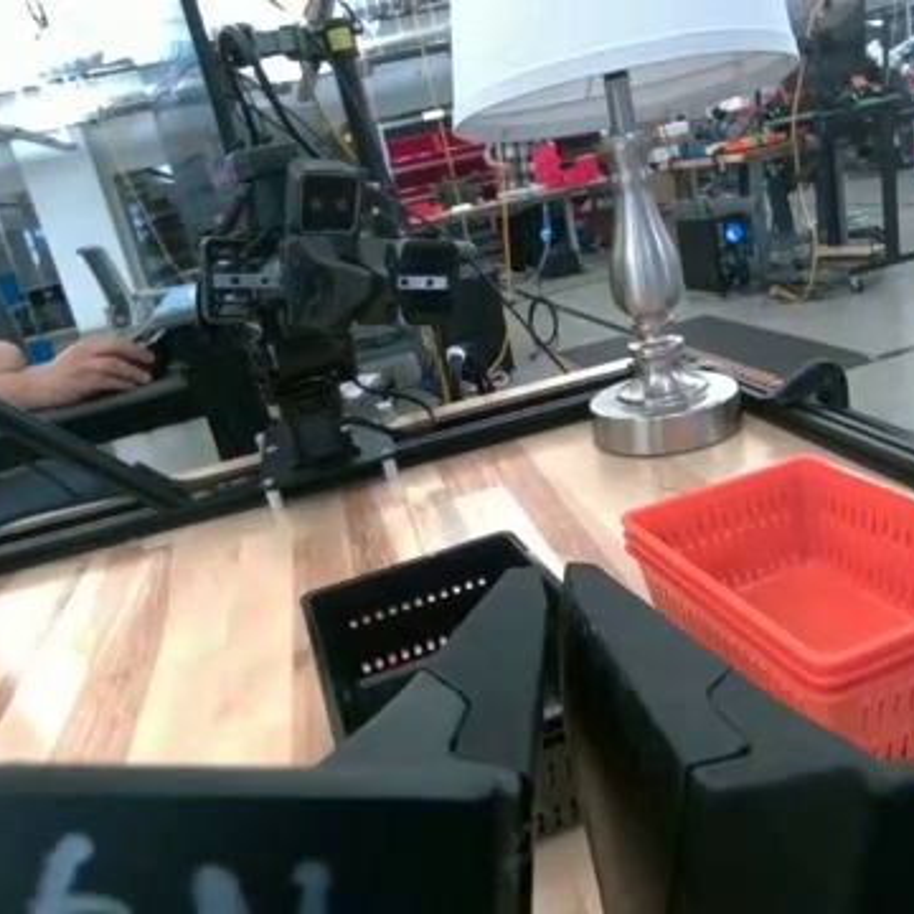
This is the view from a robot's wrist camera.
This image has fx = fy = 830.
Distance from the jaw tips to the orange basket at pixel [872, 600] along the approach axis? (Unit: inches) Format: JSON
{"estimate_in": 11}
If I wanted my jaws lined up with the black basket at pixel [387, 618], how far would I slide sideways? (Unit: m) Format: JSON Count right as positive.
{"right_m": -0.05}
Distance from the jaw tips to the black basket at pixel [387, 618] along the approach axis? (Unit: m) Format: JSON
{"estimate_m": 0.28}
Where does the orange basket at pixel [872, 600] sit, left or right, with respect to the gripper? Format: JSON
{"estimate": "right"}
